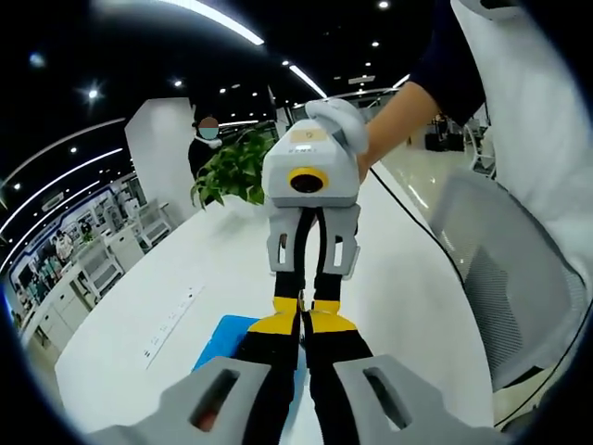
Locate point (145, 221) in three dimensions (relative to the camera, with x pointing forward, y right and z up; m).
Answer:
(2.077, -2.149, 0.028)

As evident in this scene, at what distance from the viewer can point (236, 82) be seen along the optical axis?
3274 millimetres

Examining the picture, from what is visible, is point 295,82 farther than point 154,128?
Yes

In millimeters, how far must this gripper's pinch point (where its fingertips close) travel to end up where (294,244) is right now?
68

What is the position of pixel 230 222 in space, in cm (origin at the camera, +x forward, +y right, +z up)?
(82.4, -30.9, 0.1)

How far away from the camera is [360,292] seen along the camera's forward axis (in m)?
0.320

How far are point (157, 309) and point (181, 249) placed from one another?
0.353 meters

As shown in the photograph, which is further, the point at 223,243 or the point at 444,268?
the point at 223,243

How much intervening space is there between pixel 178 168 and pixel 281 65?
2.989 metres

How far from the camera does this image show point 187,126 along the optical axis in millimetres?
2861

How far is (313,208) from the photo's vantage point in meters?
0.183

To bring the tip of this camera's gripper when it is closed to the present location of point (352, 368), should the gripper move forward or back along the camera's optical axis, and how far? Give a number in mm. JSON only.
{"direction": "back", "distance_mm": 65}

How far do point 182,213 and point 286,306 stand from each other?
325.0 centimetres

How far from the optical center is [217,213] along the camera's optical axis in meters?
1.026

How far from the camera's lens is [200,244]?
0.695 m

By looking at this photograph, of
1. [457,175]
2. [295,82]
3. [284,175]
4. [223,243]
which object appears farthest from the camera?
[295,82]

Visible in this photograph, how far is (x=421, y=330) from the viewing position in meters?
0.212

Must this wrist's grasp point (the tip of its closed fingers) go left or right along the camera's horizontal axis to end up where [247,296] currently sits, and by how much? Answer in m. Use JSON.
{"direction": "left", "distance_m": 0.115}

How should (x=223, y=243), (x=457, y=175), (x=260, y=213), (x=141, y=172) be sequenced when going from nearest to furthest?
(x=457, y=175) < (x=223, y=243) < (x=260, y=213) < (x=141, y=172)

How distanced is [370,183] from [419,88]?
663mm

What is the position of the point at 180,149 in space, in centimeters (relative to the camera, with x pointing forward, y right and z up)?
(272.8, -206.3, 126.1)

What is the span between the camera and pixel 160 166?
8.113ft

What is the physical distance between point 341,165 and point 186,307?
46.3 cm

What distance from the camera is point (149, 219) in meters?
2.155

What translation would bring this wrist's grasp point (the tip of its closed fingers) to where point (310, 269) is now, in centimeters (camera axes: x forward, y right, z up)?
(30.2, 1.9, -4.2)

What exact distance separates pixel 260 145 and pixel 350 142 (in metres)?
0.662

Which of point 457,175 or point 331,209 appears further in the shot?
point 457,175
